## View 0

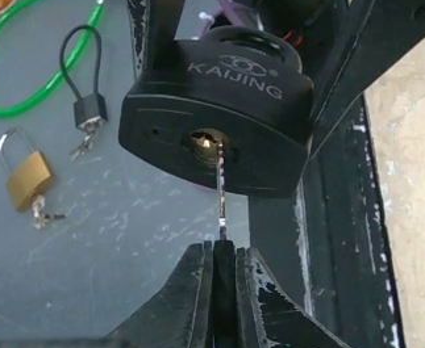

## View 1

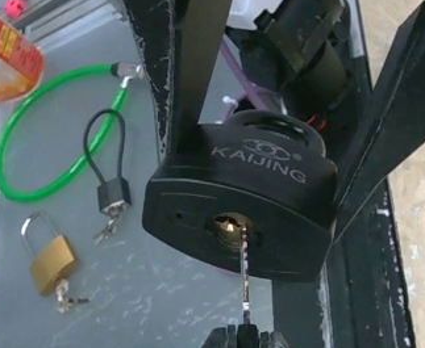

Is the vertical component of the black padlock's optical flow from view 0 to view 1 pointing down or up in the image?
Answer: down
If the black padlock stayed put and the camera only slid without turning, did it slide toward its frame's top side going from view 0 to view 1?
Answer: yes
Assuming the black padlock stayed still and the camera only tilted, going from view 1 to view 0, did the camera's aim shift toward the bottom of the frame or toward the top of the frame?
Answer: toward the bottom of the frame
